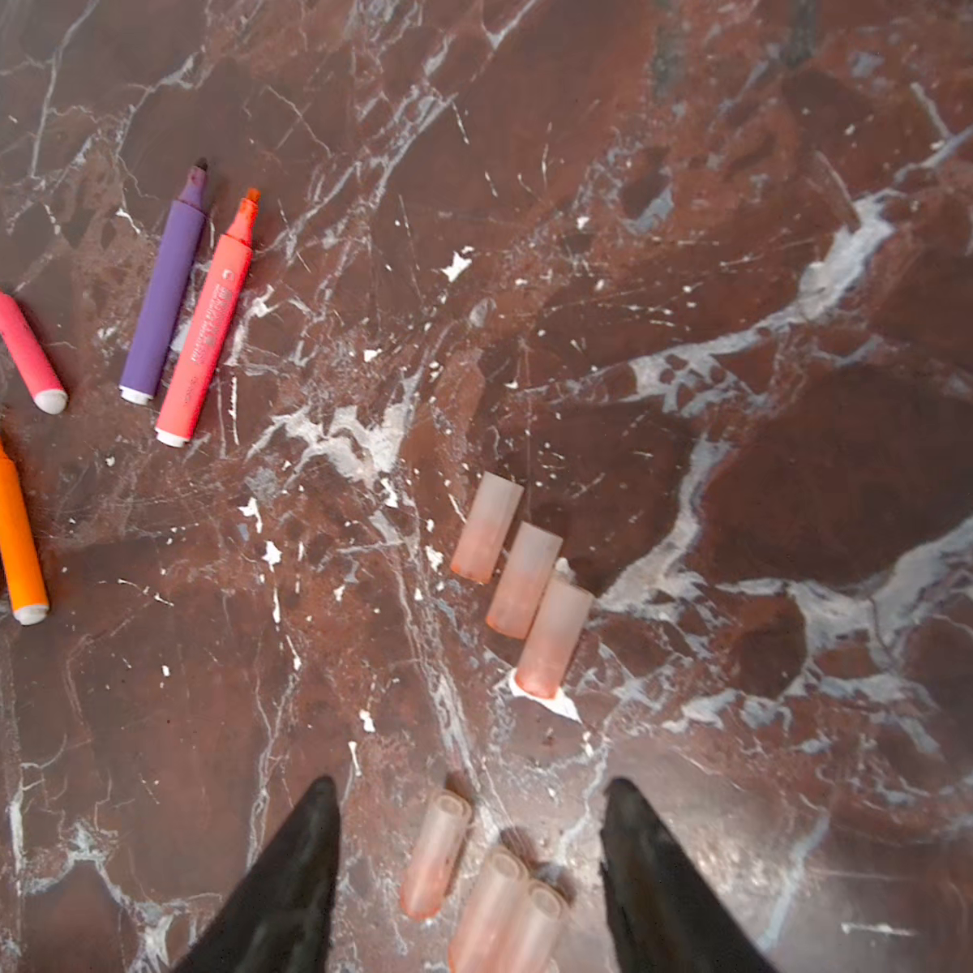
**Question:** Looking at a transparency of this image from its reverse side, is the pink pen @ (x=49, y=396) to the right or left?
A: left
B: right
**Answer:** B

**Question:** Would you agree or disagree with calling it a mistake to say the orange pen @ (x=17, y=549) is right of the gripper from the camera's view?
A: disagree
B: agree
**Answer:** B

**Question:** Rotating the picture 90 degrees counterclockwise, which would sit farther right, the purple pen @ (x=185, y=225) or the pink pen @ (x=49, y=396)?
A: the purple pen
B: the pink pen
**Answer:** B

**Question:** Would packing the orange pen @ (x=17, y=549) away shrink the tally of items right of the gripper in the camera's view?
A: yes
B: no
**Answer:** B

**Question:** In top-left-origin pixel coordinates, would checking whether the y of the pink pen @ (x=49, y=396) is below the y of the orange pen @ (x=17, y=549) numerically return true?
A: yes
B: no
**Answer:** A

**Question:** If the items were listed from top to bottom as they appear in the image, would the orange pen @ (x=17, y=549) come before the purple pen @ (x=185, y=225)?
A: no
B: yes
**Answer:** A

